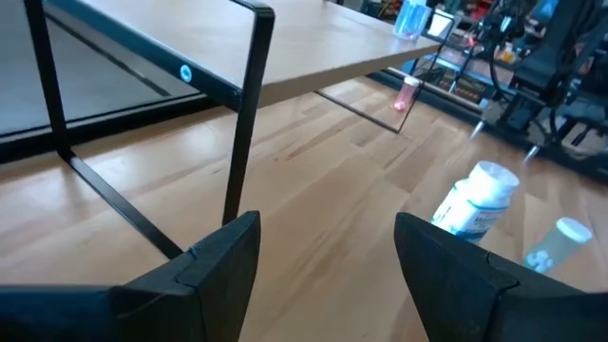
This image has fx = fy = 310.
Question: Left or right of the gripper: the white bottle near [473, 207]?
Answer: Right.

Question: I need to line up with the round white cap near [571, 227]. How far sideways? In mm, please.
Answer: Right by 231 mm.

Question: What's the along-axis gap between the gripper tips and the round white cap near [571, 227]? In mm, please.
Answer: Around 149 mm.

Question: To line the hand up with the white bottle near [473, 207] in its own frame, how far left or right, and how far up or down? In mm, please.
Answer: Right by 144 mm, down by 71 mm.

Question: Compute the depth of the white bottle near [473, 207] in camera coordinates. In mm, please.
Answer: Around 283 mm.

